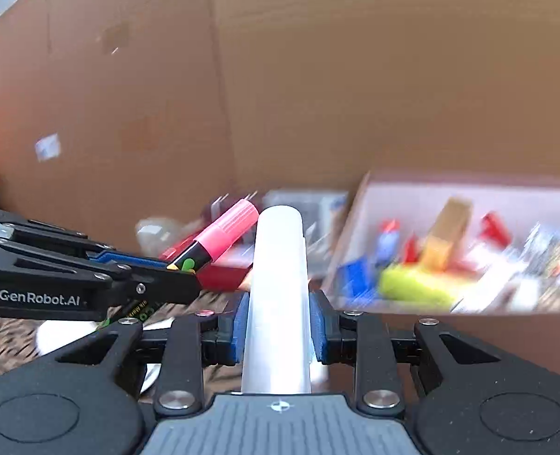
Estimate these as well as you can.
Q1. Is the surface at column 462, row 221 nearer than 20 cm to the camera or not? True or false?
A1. false

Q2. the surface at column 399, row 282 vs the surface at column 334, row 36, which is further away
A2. the surface at column 334, row 36

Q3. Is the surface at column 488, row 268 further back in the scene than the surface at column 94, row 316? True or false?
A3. true

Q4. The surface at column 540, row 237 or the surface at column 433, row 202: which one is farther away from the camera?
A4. the surface at column 433, row 202

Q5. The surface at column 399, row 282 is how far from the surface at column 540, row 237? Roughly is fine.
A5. 18 cm

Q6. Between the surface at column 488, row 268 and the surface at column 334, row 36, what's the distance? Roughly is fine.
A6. 30 cm

